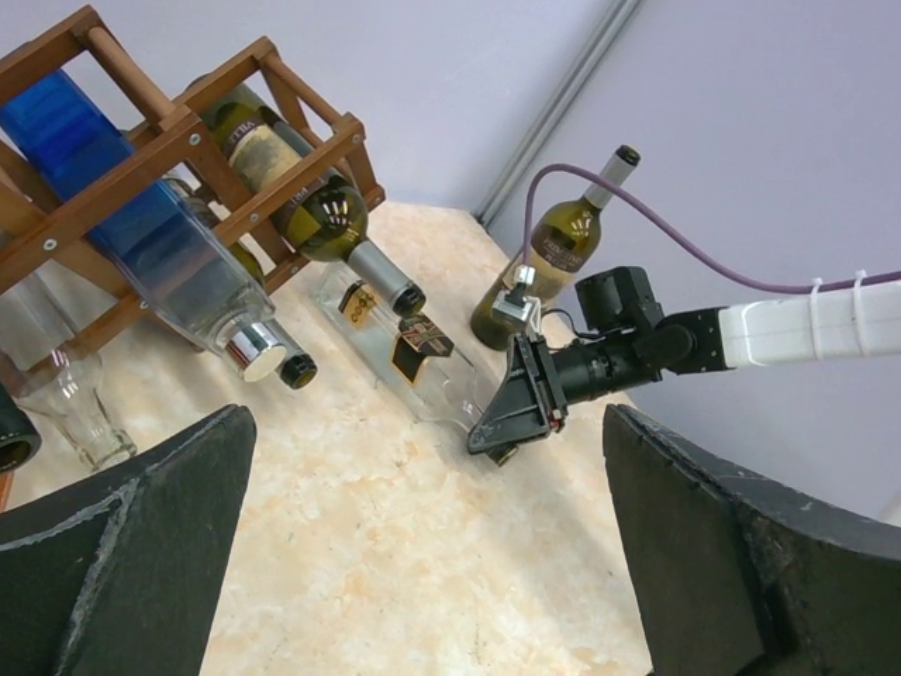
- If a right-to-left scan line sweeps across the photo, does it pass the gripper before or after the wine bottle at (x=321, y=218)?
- Before.
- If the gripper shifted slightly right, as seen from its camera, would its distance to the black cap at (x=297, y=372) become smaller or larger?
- Larger.
